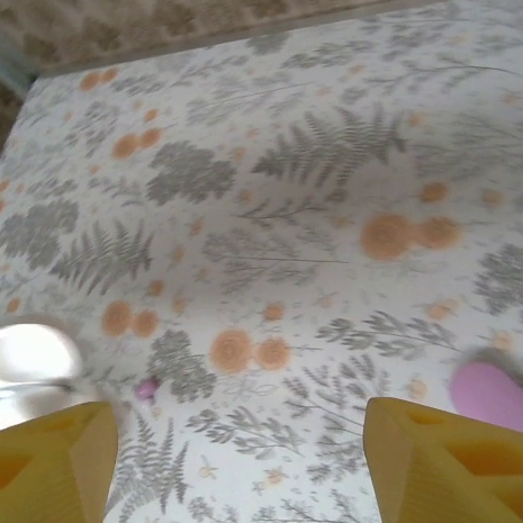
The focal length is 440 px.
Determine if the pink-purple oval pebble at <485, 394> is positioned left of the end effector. No
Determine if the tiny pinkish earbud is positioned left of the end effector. Yes
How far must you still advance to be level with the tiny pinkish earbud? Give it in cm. 26.0
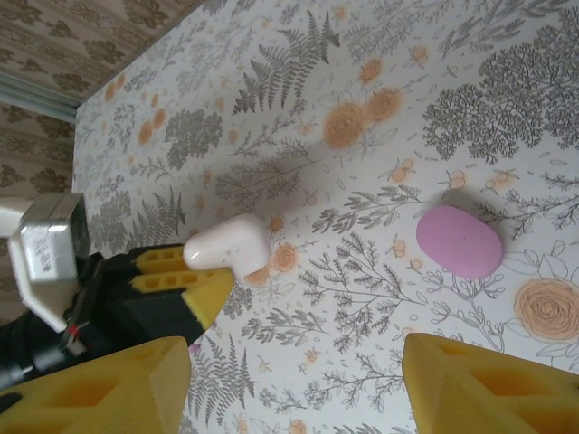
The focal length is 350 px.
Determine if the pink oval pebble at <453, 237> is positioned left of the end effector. No
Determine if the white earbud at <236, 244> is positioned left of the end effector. Yes
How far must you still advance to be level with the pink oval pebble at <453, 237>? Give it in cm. 14.4
